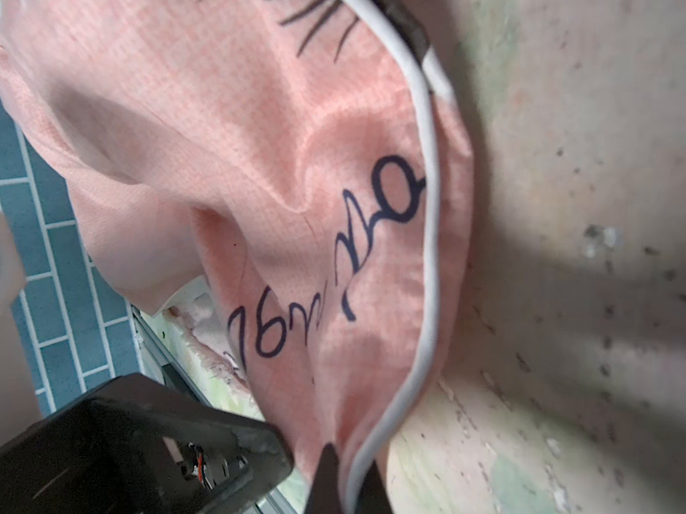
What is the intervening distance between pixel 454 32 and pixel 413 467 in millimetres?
132

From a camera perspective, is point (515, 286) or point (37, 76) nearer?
point (515, 286)

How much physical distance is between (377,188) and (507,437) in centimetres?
7.3

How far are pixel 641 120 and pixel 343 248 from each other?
65 millimetres

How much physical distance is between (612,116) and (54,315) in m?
0.677

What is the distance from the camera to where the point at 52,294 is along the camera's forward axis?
55.3 centimetres

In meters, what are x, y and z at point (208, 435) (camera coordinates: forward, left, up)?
(0.132, 0.044, -0.054)

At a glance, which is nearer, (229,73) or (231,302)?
(229,73)

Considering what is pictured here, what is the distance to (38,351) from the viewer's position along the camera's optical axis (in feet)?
1.833

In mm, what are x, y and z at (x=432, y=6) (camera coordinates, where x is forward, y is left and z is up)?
(90, -21, 55)

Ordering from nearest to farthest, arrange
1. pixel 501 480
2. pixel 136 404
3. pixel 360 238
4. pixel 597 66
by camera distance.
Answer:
pixel 597 66
pixel 360 238
pixel 501 480
pixel 136 404

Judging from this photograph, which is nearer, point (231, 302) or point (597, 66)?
point (597, 66)

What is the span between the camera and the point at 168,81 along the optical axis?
0.092 metres

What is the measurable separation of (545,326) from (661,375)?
22 mm

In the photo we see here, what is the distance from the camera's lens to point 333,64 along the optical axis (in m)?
0.085

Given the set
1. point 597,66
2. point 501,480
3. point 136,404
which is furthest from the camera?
point 136,404

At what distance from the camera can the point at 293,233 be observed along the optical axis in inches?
4.78

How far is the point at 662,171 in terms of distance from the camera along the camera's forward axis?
2.74 inches

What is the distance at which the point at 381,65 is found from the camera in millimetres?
84

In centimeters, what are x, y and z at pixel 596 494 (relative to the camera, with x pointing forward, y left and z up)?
(9.5, -5.8, -5.0)

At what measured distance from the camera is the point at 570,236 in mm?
84

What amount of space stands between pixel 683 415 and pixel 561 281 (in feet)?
0.097

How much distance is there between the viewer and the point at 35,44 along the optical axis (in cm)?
10.6
